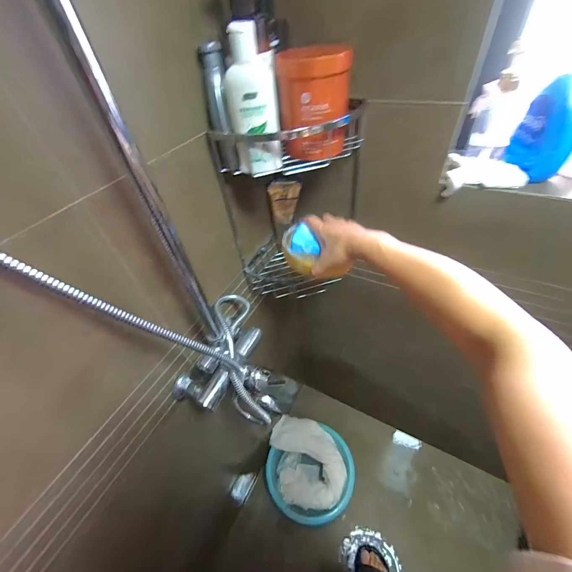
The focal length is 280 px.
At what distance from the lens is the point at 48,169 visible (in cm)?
29.5

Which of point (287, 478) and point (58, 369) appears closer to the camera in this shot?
point (58, 369)

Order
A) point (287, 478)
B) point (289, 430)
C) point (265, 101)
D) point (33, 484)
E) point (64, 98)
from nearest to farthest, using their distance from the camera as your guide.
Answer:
point (64, 98) < point (265, 101) < point (33, 484) < point (287, 478) < point (289, 430)

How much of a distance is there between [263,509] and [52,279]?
1.524 metres

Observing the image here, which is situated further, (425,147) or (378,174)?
(378,174)

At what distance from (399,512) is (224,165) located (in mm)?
1451

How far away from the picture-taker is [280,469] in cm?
118.0

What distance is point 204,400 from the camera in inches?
21.50

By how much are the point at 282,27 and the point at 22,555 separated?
84.7 cm

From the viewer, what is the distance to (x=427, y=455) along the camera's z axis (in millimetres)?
1251

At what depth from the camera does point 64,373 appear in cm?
42.9

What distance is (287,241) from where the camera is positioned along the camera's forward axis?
50.6 centimetres

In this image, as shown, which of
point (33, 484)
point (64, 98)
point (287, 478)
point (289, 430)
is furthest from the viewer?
point (289, 430)

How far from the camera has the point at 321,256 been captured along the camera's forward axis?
460 mm

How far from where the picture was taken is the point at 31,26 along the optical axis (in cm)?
24.9

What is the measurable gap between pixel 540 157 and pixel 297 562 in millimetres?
1643

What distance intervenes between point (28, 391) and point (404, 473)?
1.421 metres

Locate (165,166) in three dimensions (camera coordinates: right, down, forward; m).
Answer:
(-0.165, -0.164, 0.386)

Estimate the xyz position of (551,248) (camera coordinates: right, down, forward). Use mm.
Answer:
(485, -68, 514)

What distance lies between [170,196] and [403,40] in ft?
1.361

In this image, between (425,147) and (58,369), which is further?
(425,147)

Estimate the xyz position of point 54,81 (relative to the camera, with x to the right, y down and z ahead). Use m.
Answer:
(-0.225, -0.199, 0.274)

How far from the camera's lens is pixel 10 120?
259mm
